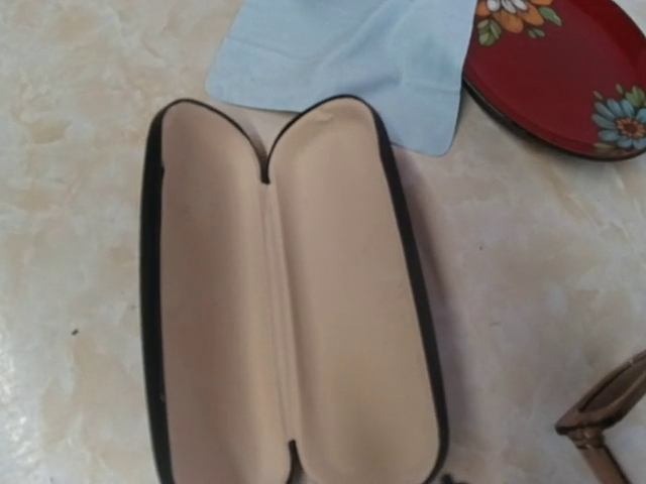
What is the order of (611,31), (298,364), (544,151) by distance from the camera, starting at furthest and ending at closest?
(611,31) > (544,151) > (298,364)

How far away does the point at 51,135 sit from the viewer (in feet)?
0.756

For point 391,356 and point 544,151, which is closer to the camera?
point 391,356

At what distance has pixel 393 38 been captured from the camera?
271mm

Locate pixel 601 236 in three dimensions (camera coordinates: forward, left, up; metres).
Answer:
(0.254, -0.151, 0.003)

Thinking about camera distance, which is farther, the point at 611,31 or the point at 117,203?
the point at 611,31

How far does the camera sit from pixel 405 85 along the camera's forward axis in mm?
267

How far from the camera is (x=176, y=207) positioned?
0.617 feet

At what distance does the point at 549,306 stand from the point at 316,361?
11.7cm

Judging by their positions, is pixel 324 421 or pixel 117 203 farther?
pixel 117 203

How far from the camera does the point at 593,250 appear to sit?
0.250 meters

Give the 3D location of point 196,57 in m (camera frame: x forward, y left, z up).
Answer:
(0.258, 0.064, 0.097)

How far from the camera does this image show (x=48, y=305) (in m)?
0.202

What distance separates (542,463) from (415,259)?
11.3cm

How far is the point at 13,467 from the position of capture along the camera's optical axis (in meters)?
0.176

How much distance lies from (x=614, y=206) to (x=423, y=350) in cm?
16.6

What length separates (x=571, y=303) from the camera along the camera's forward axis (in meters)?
0.237

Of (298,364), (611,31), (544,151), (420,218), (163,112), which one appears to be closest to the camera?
(163,112)

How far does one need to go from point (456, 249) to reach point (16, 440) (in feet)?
0.683

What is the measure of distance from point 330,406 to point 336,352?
0.072ft

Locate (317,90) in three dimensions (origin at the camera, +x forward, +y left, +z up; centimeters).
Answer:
(25.7, 0.0, 7.8)

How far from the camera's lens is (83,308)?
203mm

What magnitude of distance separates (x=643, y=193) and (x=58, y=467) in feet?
1.074
